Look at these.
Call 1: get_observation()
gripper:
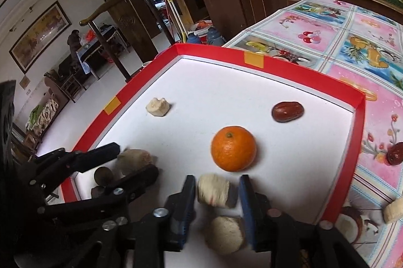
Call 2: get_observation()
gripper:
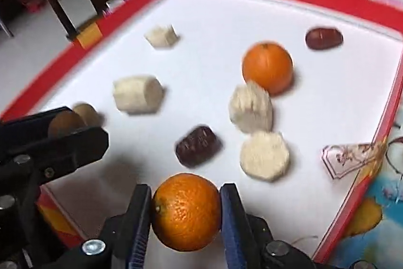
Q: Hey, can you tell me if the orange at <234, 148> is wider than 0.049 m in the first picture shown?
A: No.
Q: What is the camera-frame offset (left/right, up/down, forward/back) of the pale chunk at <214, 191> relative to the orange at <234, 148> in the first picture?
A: Left: 0.013 m, down: 0.026 m, back: 0.008 m.
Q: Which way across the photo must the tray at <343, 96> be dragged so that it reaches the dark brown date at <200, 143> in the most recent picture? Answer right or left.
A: Left.
